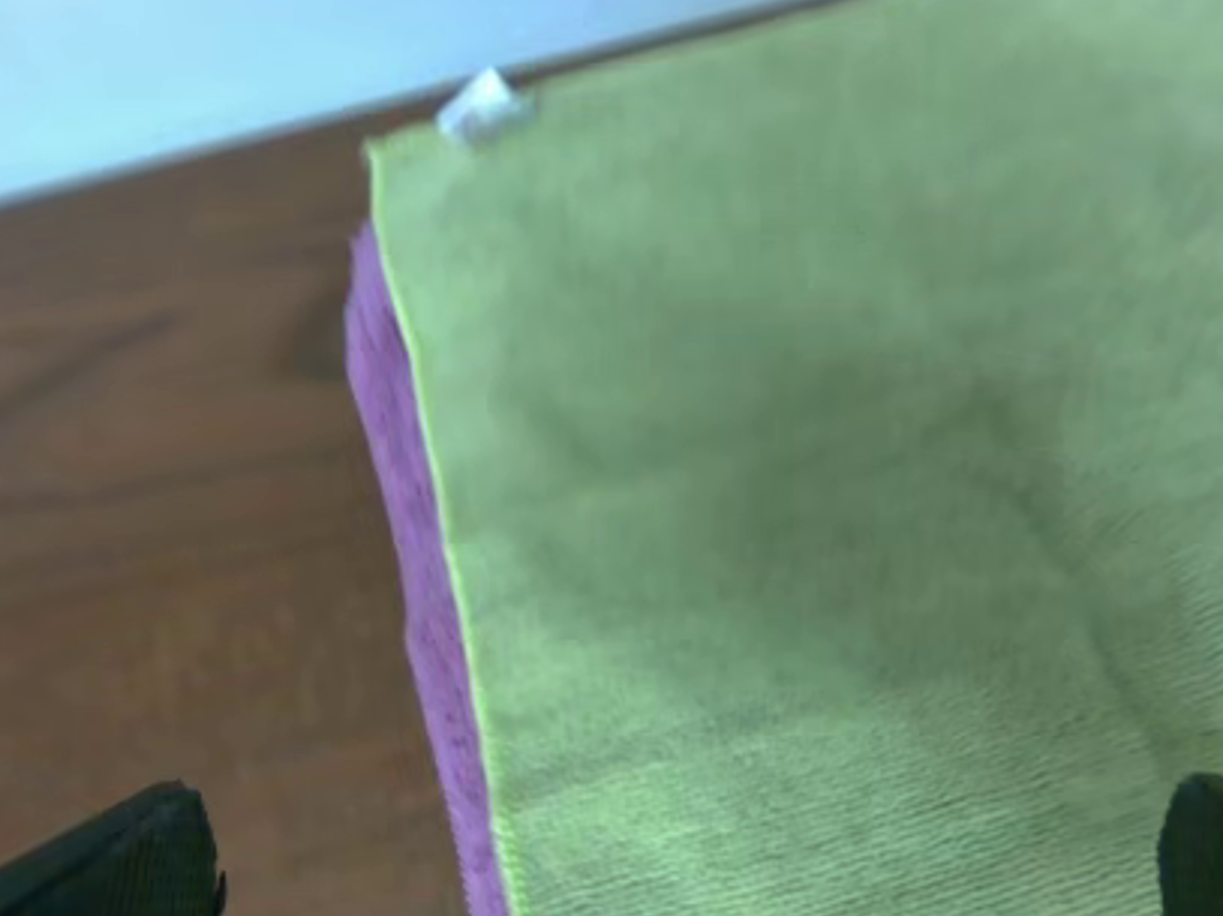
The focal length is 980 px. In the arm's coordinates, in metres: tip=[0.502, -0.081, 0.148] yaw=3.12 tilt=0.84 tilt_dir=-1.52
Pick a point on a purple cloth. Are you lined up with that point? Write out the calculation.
Purple cloth: pixel (374, 343)
Where the gripper would land, going straight down: (715, 896)
Offset right in the image ≈ -0.102 m
Offset up in the image ≈ 0.154 m
Image right, in the arm's axes = (cos(yaw), sin(yaw)) = (cos(3.12), sin(3.12)) = (-1.000, 0.022)
Image up, in the arm's axes = (-sin(yaw), cos(yaw)) = (-0.022, -1.000)
Move = offset right * image right + offset up * image up = -0.102 * (-1.000, 0.022) + 0.154 * (-0.022, -1.000) = (0.099, -0.156) m
New position = tip + move = (0.502, -0.081) + (0.099, -0.156) = (0.601, -0.237) m
Distance to move = sqrt(0.099^2 + (-0.156)^2) = 0.185 m
Lined up (within 0.02 m)? 0.185 >= 0.02, so no
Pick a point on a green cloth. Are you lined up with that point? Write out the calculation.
Green cloth: pixel (1035, 430)
Where the gripper would land, going straight down: (715, 896)
Offset right in the image ≈ 0.080 m
Offset up in the image ≈ 0.107 m
Image right, in the arm's axes = (cos(yaw), sin(yaw)) = (cos(3.12), sin(3.12)) = (-1.000, 0.022)
Image up, in the arm's axes = (-sin(yaw), cos(yaw)) = (-0.022, -1.000)
Move = offset right * image right + offset up * image up = 0.080 * (-1.000, 0.022) + 0.107 * (-0.022, -1.000) = (-0.082, -0.105) m
New position = tip + move = (0.502, -0.081) + (-0.082, -0.105) = (0.420, -0.186) m
Distance to move = sqrt((-0.082)^2 + (-0.105)^2) = 0.133 m
Lined up (within 0.02 m)? 0.133 >= 0.02, so no
